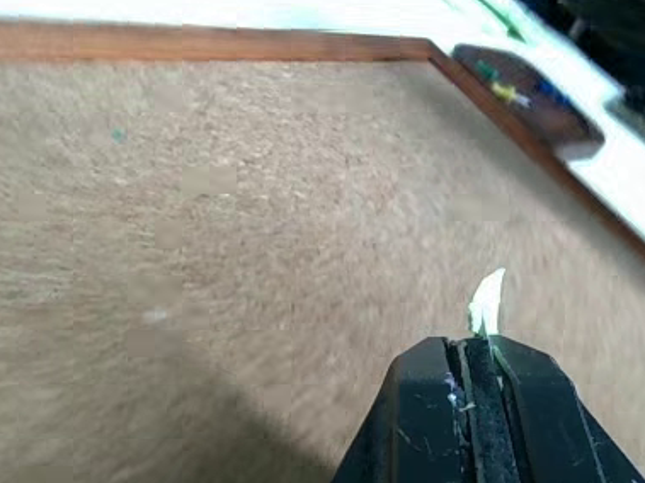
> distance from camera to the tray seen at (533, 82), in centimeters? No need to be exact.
42 centimeters
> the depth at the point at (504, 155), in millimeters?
325 millimeters
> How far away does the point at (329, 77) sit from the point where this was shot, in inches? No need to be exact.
12 inches
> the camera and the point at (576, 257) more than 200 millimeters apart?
Yes
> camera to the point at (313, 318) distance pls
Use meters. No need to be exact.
0.18 meters
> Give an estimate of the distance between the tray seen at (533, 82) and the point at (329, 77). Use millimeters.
182 millimeters
